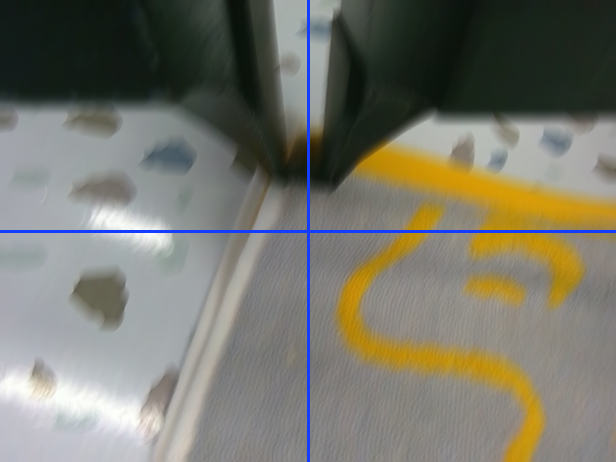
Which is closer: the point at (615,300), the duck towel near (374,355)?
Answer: the duck towel near (374,355)
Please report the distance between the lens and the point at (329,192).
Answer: 14.5 centimeters
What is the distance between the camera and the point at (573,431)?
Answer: 13.3 centimeters
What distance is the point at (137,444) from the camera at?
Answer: 10.9 centimeters
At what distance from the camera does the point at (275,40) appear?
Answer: 8.2 centimeters
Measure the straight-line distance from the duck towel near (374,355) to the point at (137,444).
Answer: 7.9 centimeters
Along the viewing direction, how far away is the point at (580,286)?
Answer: 15.5 centimeters
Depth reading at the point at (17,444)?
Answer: 10.4 centimeters
